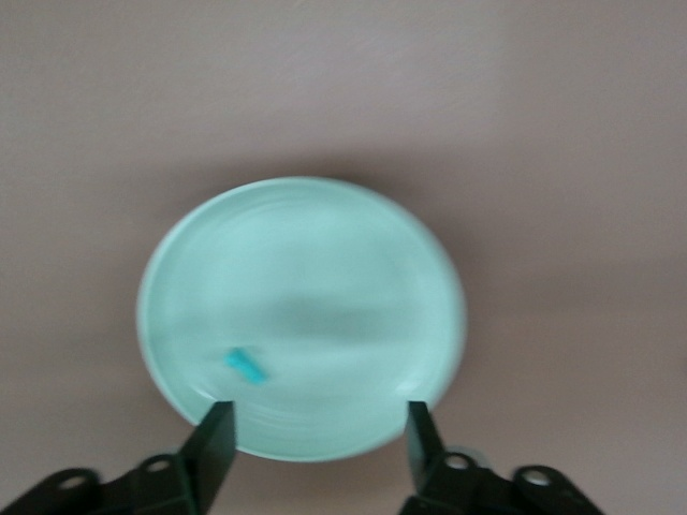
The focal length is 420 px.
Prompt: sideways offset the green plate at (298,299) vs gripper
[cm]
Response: left: 2.2

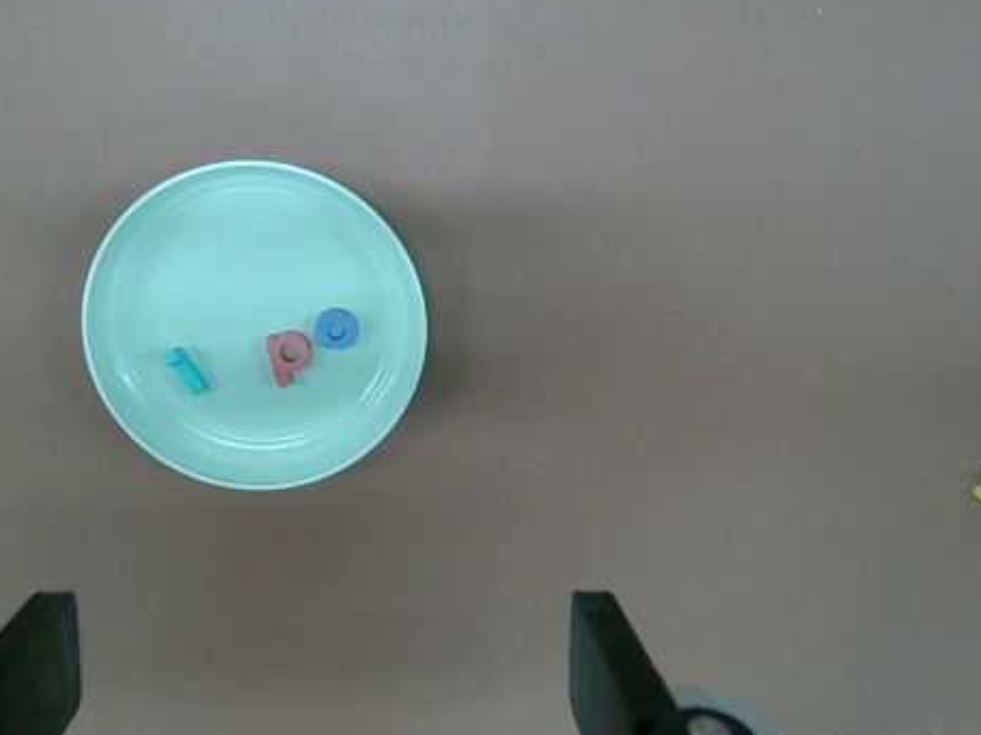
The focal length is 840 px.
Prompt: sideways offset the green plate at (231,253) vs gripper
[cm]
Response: left: 7.7

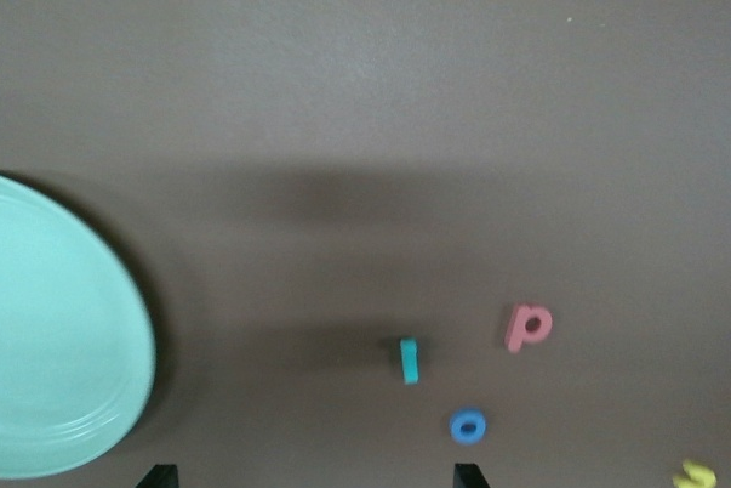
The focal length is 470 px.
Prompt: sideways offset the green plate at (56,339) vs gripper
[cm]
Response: left: 17.3

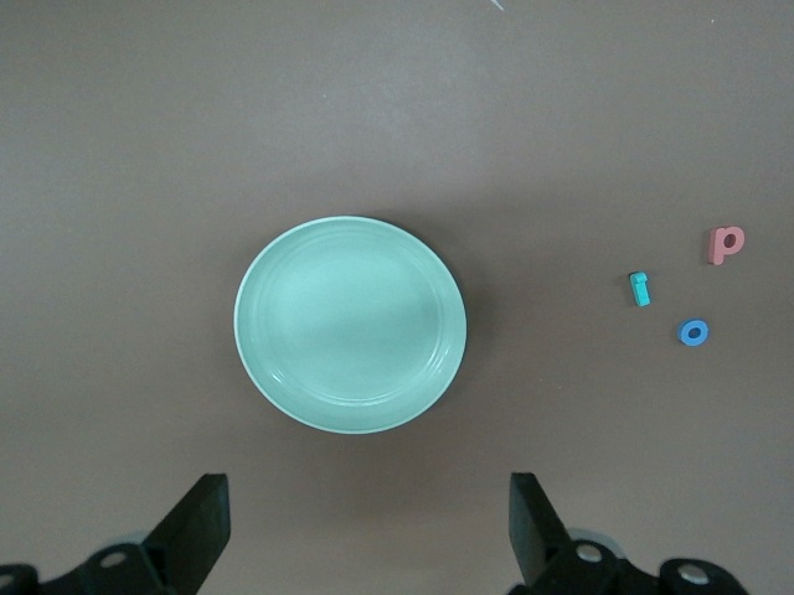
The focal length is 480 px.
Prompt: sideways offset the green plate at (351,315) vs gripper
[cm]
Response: left: 3.4

